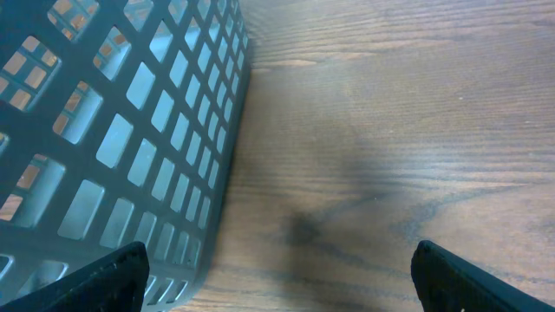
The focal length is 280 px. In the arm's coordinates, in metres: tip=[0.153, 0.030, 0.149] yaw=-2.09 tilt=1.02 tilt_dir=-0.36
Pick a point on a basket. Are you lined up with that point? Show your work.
Basket: at (124, 74)
Where the gripper would land if lowered vertically: (324, 295)
Offset right in the image ≈ -0.072 m
Offset up in the image ≈ 0.083 m
Image right, in the arm's axes = (cos(yaw), sin(yaw)) = (cos(-2.09), sin(-2.09)) = (-0.496, -0.868)
Image up, in the arm's axes = (-sin(yaw), cos(yaw)) = (0.868, -0.496)
Move = offset right × image right + offset up × image up = -0.072 × (-0.496, -0.868) + 0.083 × (0.868, -0.496) = (0.108, 0.021) m
Target = tip + move = (0.153, 0.030) + (0.108, 0.021) = (0.261, 0.051) m
Length of the move = √(0.108² + 0.021²) = 0.110 m
Lined up (within 0.02 m)? 0.110 ≥ 0.02, so no
